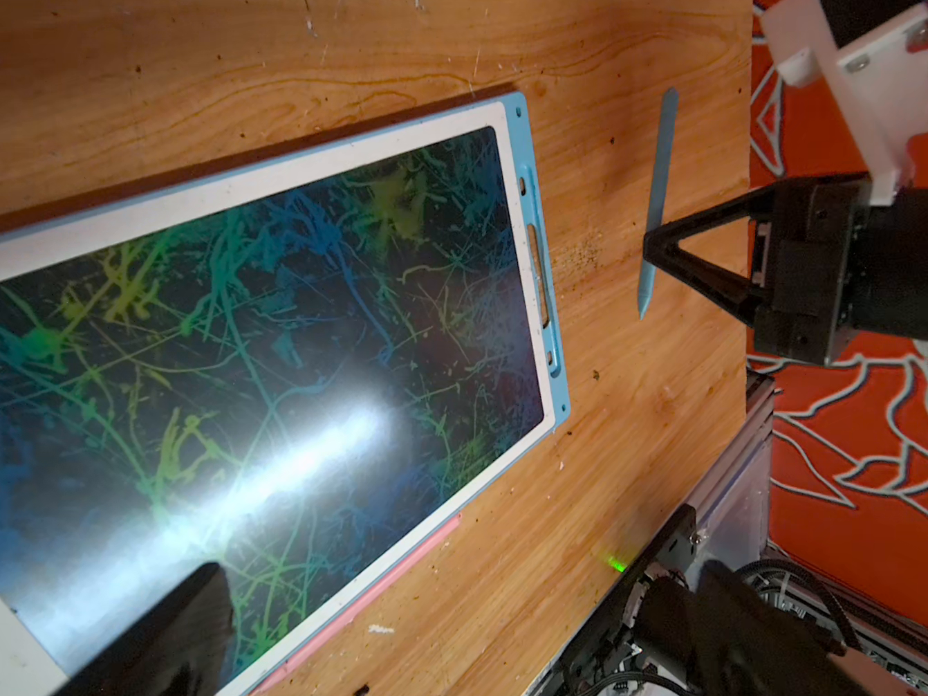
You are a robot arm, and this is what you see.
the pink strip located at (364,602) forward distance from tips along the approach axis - 86 millimeters
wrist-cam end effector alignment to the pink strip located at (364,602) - Left: 47 millimeters and down: 134 millimeters
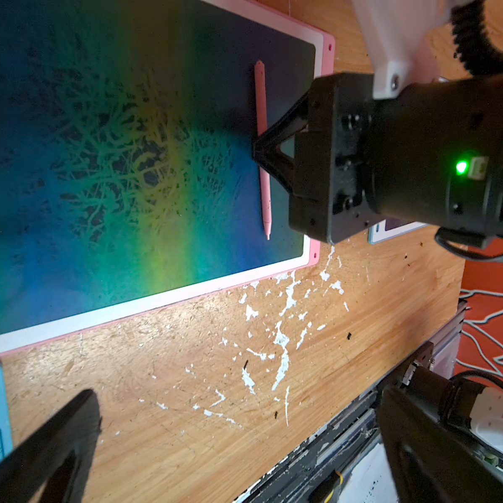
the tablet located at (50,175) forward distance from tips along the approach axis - 78 millimeters
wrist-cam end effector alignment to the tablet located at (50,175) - Left: 94 millimeters and up: 54 millimeters
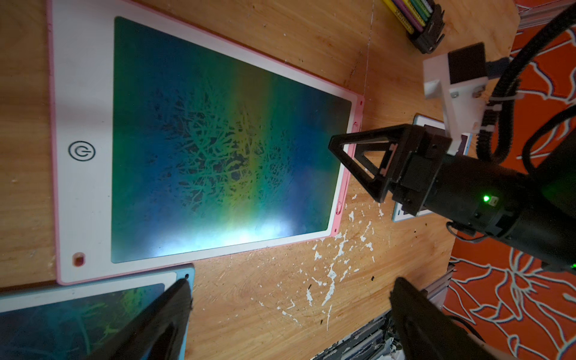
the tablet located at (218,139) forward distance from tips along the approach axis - 114 millimeters
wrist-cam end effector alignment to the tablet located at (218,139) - Left: 65 millimeters and up: 32 millimeters
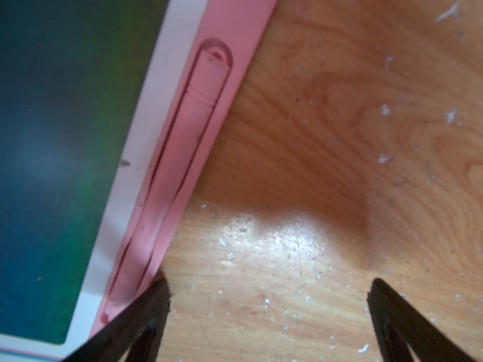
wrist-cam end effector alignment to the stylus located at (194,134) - Left: 24 millimeters and up: 69 millimeters
